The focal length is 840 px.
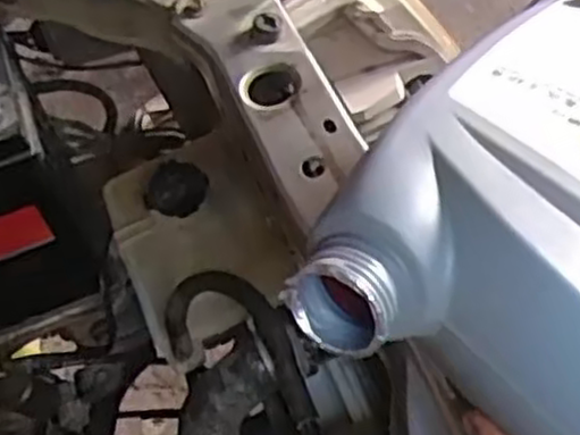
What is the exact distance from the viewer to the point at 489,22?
192.7 centimetres

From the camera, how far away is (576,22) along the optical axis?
455mm

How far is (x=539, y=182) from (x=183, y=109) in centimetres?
39.6

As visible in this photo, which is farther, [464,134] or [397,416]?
[397,416]

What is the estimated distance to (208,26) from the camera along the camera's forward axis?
0.58m

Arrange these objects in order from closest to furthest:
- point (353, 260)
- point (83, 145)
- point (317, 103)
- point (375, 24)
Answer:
point (353, 260) → point (317, 103) → point (375, 24) → point (83, 145)

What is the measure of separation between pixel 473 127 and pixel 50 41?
1.706 ft

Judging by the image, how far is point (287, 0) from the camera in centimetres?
62.6

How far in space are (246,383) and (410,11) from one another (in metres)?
0.35

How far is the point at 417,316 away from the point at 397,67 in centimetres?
40.9

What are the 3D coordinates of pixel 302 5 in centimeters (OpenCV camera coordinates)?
(1.0, -15.8, 62.6)

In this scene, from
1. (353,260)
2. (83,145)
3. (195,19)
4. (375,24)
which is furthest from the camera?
(83,145)

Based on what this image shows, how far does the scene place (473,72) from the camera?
38.8cm

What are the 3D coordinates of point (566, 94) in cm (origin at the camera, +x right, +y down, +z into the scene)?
(12.8, -5.7, 38.0)

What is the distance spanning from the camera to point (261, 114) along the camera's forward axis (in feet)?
1.71

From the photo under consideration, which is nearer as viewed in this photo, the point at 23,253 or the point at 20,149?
the point at 20,149

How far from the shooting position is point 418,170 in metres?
0.34

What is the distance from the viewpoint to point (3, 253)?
2.063ft

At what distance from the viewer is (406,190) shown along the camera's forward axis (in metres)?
0.33

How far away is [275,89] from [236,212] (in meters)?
0.09

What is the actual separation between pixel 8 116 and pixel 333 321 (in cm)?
31.0

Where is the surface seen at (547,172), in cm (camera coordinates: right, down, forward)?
(10.6, -1.9, 34.0)

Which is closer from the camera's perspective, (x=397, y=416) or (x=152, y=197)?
(x=397, y=416)
